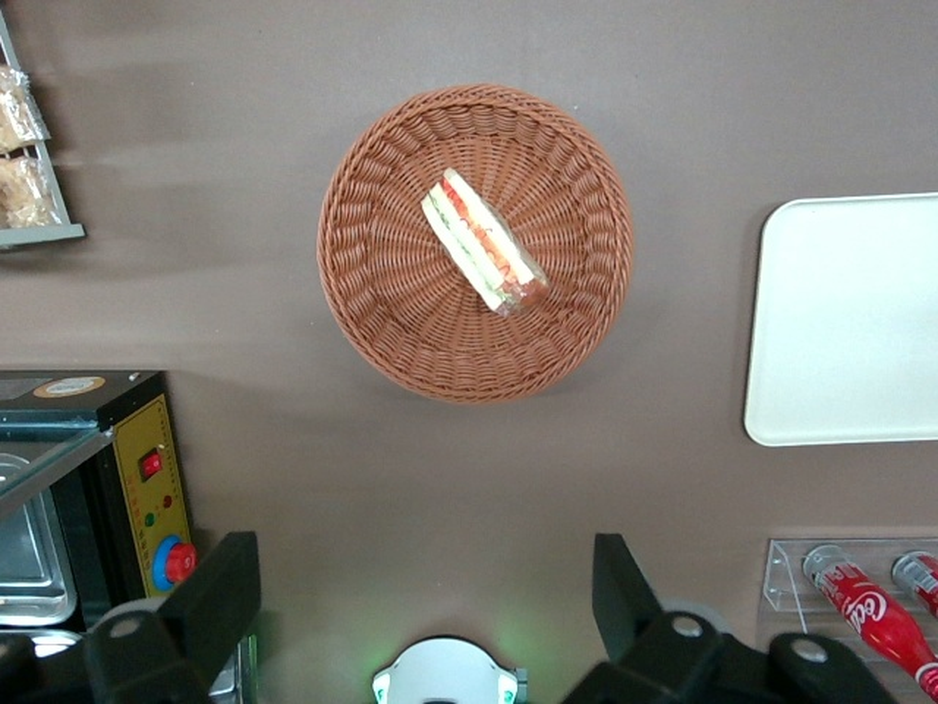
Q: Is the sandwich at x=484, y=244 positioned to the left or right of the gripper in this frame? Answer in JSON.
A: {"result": "right"}
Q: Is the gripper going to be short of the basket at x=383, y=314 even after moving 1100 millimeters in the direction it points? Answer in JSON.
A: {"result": false}
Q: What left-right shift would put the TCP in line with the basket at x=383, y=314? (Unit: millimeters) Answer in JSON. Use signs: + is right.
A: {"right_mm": -77}
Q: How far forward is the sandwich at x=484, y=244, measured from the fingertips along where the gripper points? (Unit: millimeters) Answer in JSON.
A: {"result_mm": 328}
